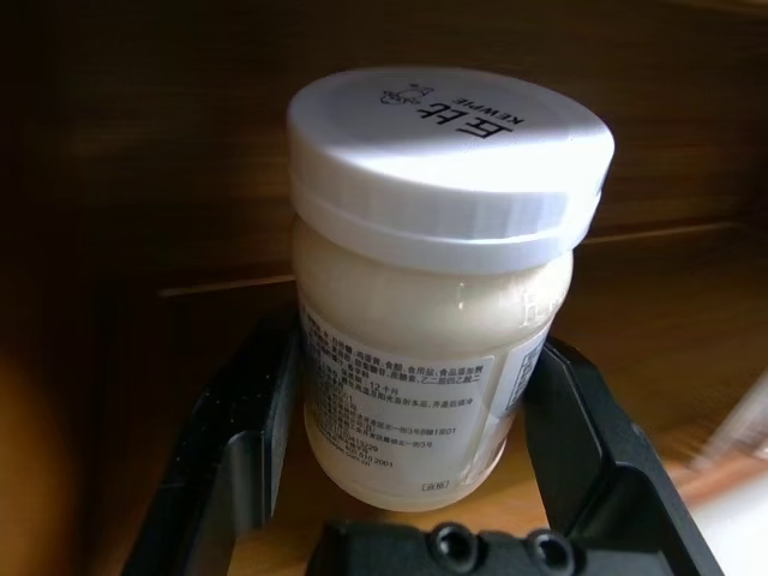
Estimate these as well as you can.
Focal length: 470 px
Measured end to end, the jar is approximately 3 inches.
